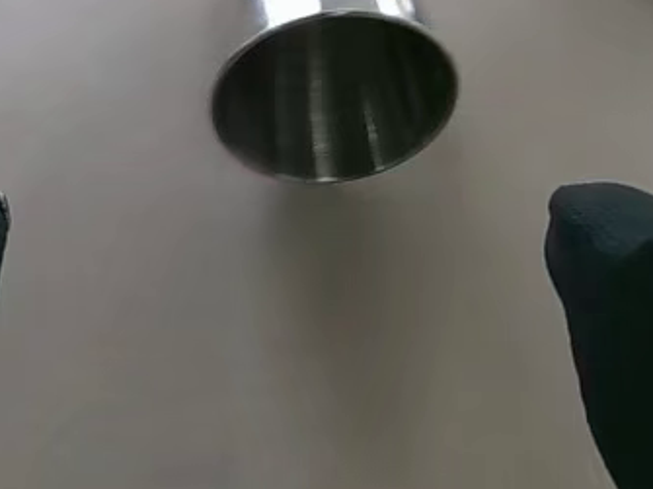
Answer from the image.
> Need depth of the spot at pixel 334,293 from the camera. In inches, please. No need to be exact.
8
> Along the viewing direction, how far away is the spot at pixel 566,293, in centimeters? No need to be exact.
10
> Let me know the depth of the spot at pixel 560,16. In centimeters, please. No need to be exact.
26
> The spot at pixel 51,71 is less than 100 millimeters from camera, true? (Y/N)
N
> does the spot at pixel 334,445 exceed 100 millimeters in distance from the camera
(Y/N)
Y
